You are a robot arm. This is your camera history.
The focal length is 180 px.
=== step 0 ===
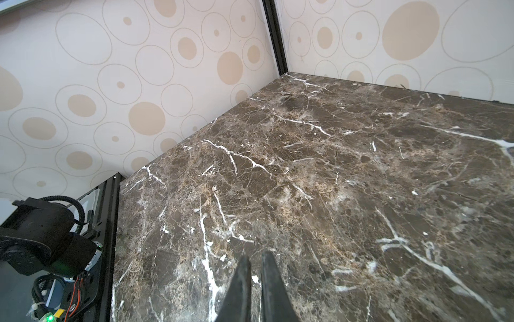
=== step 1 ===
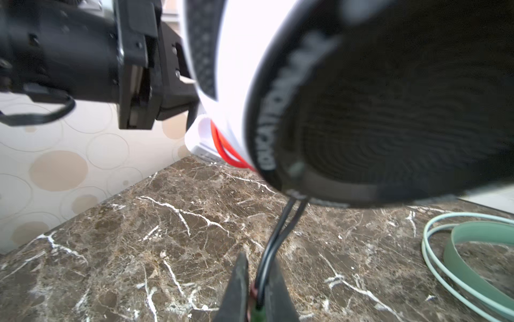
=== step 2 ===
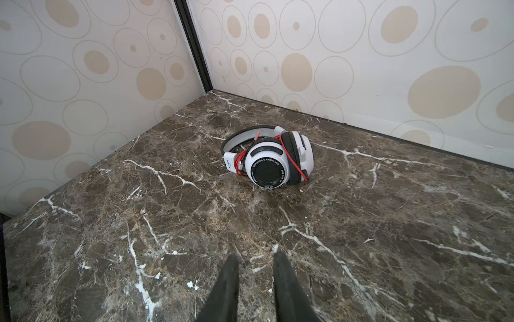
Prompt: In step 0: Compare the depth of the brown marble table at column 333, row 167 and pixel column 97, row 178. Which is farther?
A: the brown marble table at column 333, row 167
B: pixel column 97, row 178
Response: B

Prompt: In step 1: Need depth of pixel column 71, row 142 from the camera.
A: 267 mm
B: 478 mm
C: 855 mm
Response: B

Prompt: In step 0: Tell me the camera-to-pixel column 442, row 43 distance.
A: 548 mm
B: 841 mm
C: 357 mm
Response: C

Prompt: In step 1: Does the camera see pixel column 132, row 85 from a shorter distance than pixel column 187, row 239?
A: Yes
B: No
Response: A

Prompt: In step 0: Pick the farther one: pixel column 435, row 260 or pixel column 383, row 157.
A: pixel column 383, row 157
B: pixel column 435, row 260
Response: A

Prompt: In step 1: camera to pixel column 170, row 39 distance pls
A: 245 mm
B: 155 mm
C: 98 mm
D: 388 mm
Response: B

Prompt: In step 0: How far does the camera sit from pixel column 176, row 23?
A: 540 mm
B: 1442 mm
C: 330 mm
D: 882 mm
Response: A

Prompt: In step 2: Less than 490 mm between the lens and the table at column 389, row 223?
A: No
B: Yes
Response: B

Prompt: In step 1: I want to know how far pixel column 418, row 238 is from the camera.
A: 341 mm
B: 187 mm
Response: A

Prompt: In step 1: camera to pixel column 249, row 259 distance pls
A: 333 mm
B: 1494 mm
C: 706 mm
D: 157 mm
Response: A

